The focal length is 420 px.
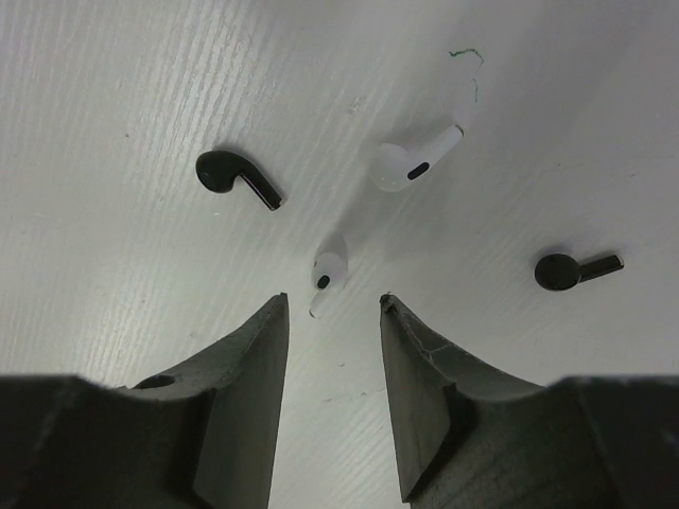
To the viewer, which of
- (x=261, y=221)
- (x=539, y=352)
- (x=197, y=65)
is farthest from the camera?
(x=539, y=352)

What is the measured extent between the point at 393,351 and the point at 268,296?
0.252 ft

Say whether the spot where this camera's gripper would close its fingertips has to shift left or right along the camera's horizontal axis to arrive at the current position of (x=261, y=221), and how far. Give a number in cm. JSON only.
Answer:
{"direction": "left", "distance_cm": 2.8}

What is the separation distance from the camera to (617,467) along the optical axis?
0.099 ft

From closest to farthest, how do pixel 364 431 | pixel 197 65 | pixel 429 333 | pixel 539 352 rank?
pixel 429 333
pixel 197 65
pixel 539 352
pixel 364 431

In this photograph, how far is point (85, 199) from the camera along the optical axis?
162mm

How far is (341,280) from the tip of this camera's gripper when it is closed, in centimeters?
1.7

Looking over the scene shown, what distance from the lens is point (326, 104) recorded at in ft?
0.455

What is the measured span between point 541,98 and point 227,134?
106 millimetres

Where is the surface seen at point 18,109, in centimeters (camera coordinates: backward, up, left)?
(-14.7, 5.2, 11.5)

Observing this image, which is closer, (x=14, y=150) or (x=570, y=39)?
(x=570, y=39)

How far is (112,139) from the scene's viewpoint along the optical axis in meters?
0.150

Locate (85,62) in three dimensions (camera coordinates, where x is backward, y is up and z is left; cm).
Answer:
(-13.8, 6.5, 8.5)

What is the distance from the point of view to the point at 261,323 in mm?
111

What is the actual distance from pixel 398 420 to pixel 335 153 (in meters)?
0.090

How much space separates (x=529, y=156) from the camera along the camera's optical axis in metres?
0.142

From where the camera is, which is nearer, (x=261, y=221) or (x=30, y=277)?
(x=261, y=221)

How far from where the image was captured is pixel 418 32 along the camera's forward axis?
12.7 cm

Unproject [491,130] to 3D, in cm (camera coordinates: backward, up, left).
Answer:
(-13.9, 4.2, -5.1)

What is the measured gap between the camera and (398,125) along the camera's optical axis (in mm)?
140

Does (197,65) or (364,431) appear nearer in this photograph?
(197,65)

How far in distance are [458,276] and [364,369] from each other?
0.064 meters

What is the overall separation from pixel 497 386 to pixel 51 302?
7.80 inches

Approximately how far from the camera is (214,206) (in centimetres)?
15.9

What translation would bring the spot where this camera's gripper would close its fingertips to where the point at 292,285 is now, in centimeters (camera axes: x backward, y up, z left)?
(-2.5, 0.4, 1.8)

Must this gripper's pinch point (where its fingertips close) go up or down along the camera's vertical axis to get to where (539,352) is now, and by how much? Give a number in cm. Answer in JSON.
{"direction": "down", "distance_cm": 2.6}

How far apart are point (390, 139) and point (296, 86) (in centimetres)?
3.6
